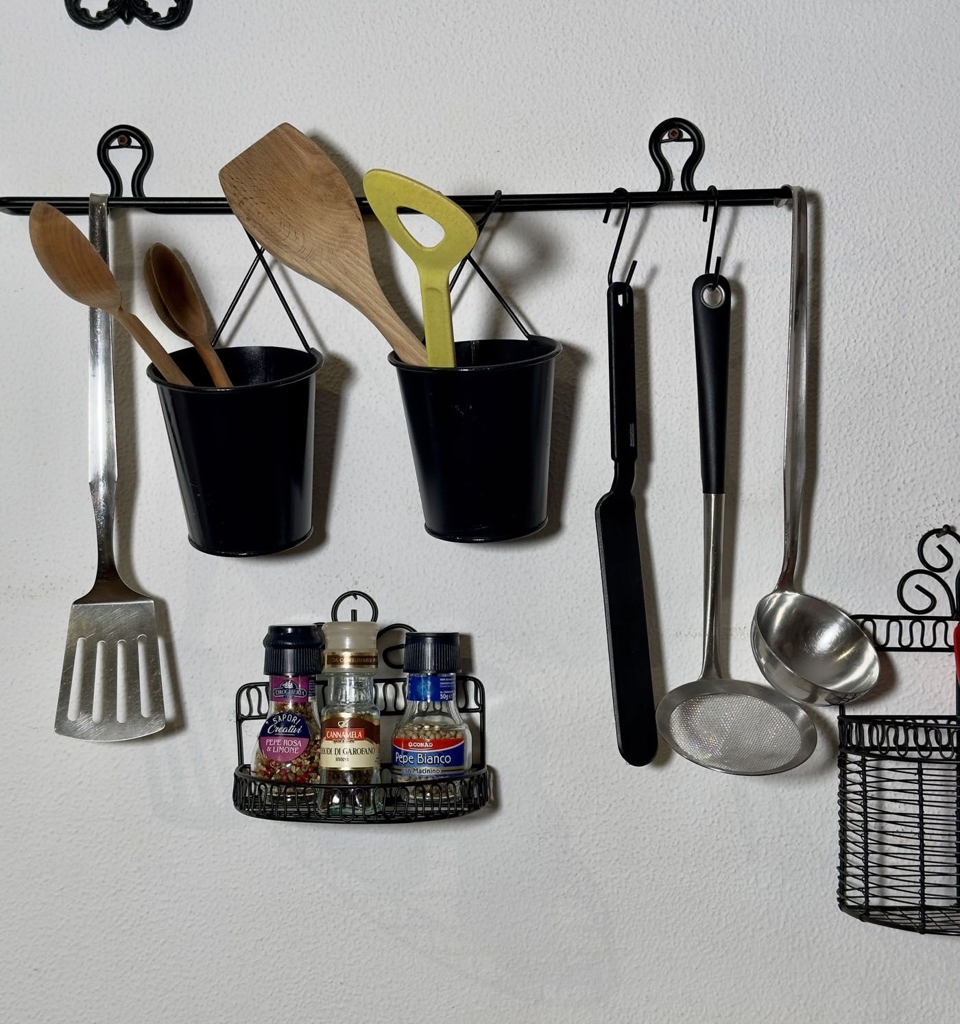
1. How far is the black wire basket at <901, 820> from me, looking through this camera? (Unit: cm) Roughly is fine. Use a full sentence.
The range from the camera to the black wire basket at <901, 820> is 95 cm.
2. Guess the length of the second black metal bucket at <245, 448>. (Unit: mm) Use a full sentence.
Lengthwise, the second black metal bucket at <245, 448> comes in at around 120 mm.
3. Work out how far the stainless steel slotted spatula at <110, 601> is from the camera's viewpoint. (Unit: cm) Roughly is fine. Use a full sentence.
Looking through the camera, the stainless steel slotted spatula at <110, 601> is about 93 cm away.
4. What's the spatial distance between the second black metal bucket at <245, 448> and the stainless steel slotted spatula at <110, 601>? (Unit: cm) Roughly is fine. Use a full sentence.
The straight-line distance between the second black metal bucket at <245, 448> and the stainless steel slotted spatula at <110, 601> is 15 cm.
